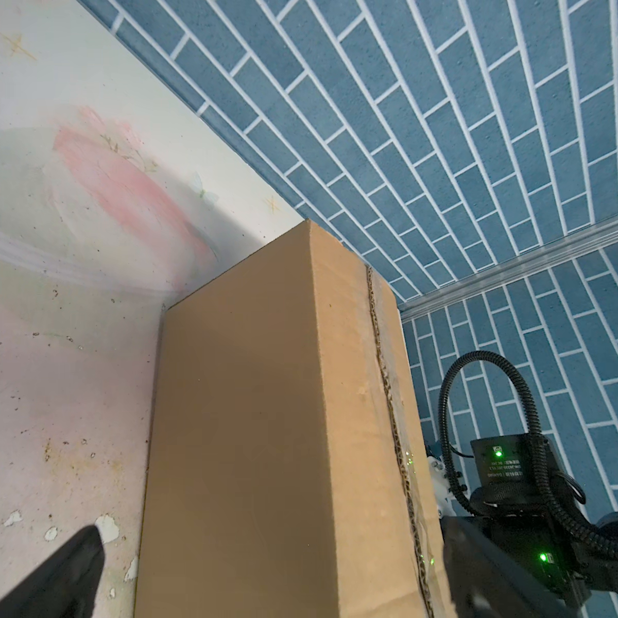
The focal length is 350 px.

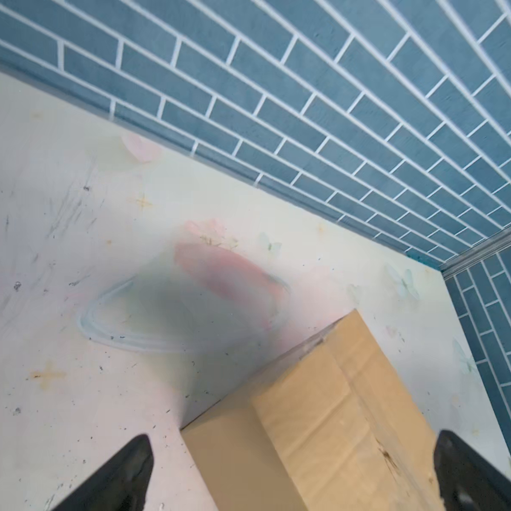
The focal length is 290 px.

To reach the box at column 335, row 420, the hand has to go right.
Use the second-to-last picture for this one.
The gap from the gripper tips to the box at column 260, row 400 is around 11 centimetres.
